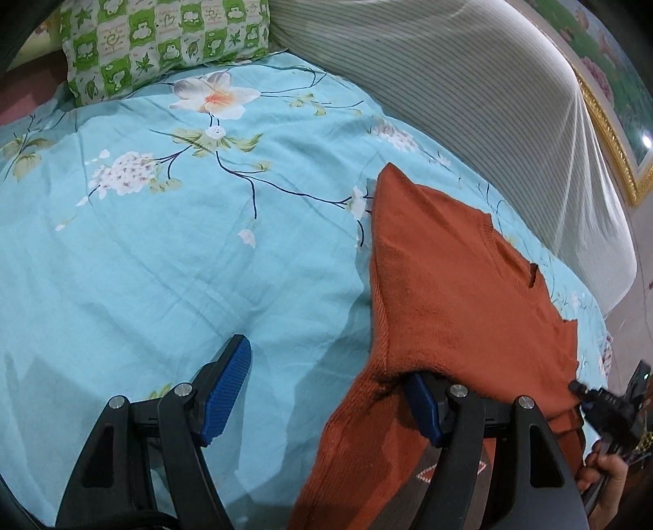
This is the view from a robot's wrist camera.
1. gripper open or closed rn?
Open
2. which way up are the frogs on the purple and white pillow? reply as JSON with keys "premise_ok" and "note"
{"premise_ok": false, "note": "The patterned pillow at the top left is green and white, not purple and white."}
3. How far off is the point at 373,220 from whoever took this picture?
It's about 19.9 cm away.
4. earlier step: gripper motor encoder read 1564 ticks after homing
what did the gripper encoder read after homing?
1564 ticks
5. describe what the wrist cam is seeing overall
A bed with a light blue floral sheet and a rust-orange garment lying on it, with a green and white patterned pillow at the top left. Black gripper jaws with blue pads come in from the bottom, and a hand holding another black device shows at the right edge. Behind the bed are a pale striped cover and part of a gold-framed picture.
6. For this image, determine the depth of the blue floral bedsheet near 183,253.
13.2 cm, roughly.
